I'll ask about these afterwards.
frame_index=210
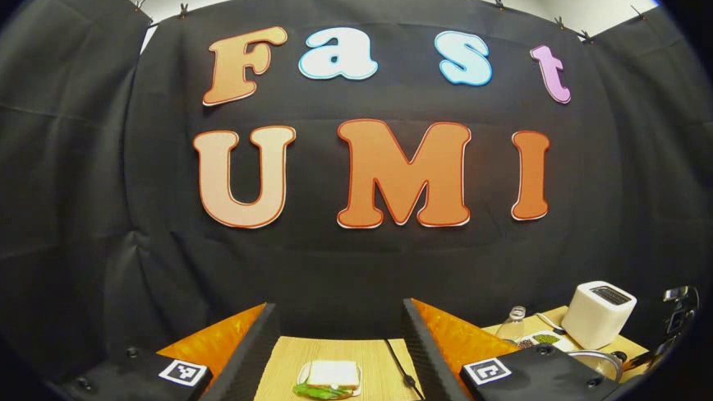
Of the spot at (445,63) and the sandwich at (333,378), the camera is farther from the spot at (445,63).
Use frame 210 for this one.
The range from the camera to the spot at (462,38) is 69.9 cm.
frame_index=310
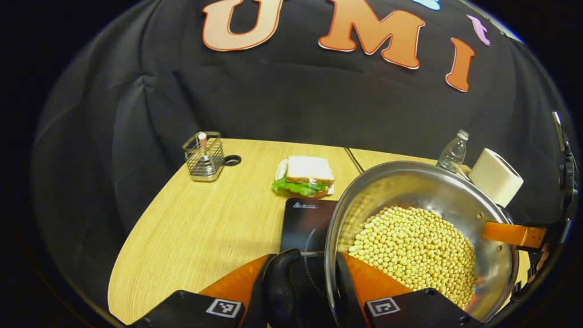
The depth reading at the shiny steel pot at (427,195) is 22.2 cm.
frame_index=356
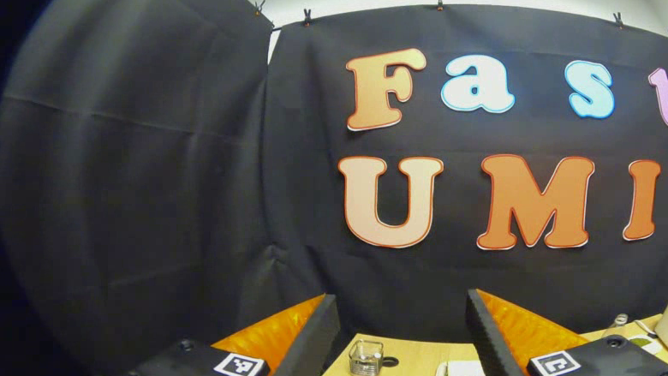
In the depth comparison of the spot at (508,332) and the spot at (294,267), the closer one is the spot at (508,332).
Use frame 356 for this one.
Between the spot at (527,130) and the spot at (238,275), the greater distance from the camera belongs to the spot at (238,275).
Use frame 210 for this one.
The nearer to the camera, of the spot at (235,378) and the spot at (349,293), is the spot at (235,378).
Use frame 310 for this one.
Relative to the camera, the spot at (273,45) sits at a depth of 47.4 cm.
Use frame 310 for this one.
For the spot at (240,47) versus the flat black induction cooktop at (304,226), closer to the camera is the flat black induction cooktop at (304,226).
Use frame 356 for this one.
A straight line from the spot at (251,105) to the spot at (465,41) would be 82.4 cm long.
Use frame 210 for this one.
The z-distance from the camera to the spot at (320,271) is 70.8 cm.
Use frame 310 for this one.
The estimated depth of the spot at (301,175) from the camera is 40.7 cm.
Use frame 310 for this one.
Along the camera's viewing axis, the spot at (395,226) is 19.7 cm out.
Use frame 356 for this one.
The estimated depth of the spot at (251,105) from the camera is 93.4 cm.
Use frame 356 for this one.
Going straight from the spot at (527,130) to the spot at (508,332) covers 82.8 cm.
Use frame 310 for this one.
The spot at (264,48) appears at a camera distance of 48.4 cm.
